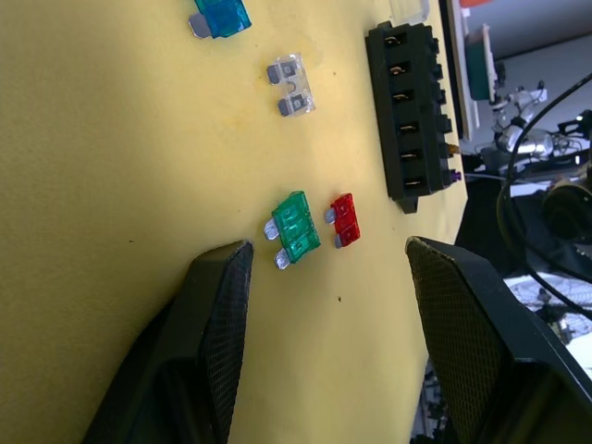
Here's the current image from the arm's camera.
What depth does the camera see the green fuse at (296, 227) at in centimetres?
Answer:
Close to 10.8 cm.
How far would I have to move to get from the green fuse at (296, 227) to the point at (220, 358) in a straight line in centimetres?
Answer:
It's about 5.1 cm.
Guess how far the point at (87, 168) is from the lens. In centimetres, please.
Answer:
The point at (87, 168) sits about 6.1 cm away.
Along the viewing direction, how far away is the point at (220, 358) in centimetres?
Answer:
About 6.3 cm.
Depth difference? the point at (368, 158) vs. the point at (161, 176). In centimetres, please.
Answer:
Depth difference is 10.4 cm.
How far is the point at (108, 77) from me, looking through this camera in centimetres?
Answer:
I'd estimate 6.6 cm.
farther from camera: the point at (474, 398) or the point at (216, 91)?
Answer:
The point at (216, 91), it's more distant.
